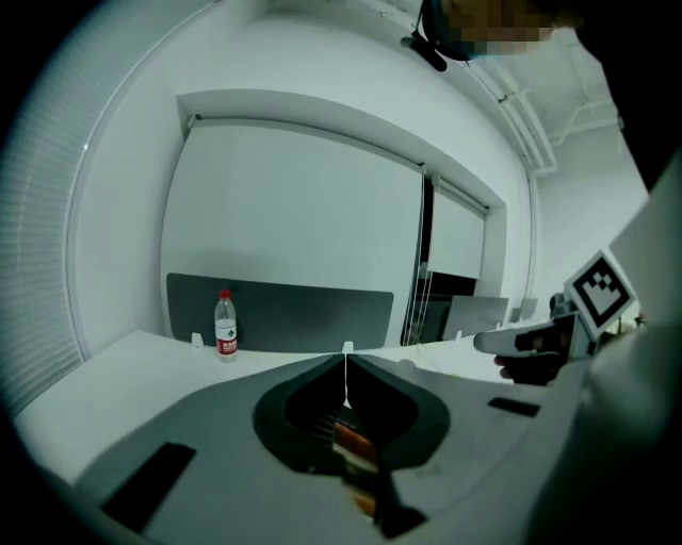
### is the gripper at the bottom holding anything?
nothing that i can see

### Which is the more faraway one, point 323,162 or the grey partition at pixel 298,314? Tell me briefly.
Point 323,162 is farther.

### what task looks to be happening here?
not clear, maybe getting ready to pick something up from the desk

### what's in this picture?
a fisheye view over a white desk with a red-capped plastic bottle in front of a grey divider, with covered windows behind and a black-and-white square marker off to the right.

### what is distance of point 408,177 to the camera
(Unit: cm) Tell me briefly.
The depth is 77.0 cm.

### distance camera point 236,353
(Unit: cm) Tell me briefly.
That's 41.1 cm.

